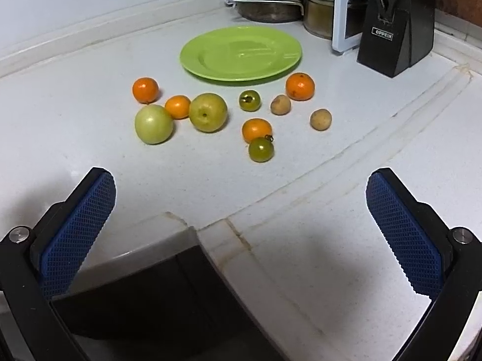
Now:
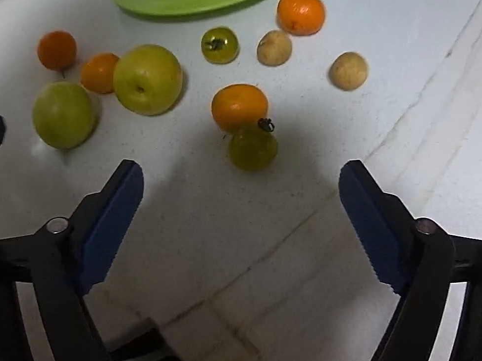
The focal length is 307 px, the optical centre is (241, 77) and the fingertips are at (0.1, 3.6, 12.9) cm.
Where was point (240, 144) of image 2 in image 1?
[254, 148]
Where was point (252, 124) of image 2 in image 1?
[262, 137]
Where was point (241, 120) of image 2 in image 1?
[256, 136]
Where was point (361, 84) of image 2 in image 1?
[328, 128]
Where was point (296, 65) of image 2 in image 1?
[292, 115]
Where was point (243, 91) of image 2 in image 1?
[259, 122]
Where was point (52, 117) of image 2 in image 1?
[148, 124]
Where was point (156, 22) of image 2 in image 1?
[210, 83]
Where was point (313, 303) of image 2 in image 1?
[281, 225]
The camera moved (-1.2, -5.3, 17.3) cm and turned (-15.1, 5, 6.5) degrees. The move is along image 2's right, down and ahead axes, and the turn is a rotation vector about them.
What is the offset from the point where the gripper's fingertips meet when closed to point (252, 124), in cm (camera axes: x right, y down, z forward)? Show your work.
In image 1: (262, 137)
Lens distortion: small
Corrected for the turn = (262, 137) rotated by (15.1, -5, -6.5) degrees = (237, 54)
Disparity in y = 54 - 124 = -70 px
Pixels from centre = 54 - 77 = -23 px
Depth = (focal length · move down - pixels from centre · move ahead) / disparity = (307 · (-5.3) - (-23) · 17.3) / (-70) = (-1627.1 - (-397.9)) / (-70) = -1229.2 / (-70) = 17.6 cm
Right of the camera = (x - centre x) · depth / focal length = (252 - 241) · 17.6 / 307 = 0.6 cm
Down from the camera = (y - centre y) · depth / focal length = (124 - 77) · 17.6 / 307 = 2.7 cm
Offset = (right, down, depth) - fingertips = (0.6, 2.7, 17.6) - (0.1, 3.6, 12.9) = (0.5, -0.9, 4.7) cm
Is that point where the fingertips would close? no
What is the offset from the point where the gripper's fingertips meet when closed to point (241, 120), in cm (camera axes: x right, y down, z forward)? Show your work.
In image 1: (256, 136)
Lens distortion: small
Corrected for the turn = (256, 136) rotated by (15.1, -5, -6.5) degrees = (231, 54)
Disparity in y = 54 - 120 = -66 px
Pixels from centre = 54 - 77 = -23 px
Depth = (focal length · move down - pixels from centre · move ahead) / disparity = (307 · (-5.3) - (-23) · 17.3) / (-66) = (-1627.1 - (-397.9)) / (-66) = -1229.2 / (-66) = 18.6 cm
Right of the camera = (x - centre x) · depth / focal length = (241 - 241) · 18.6 / 307 = 0.0 cm
Down from the camera = (y - centre y) · depth / focal length = (120 - 77) · 18.6 / 307 = 2.6 cm
Offset = (right, down, depth) - fingertips = (0.0, 2.6, 18.6) - (0.1, 3.6, 12.9) = (-0.1, -1.0, 5.7) cm
Is that point where the fingertips would close? no
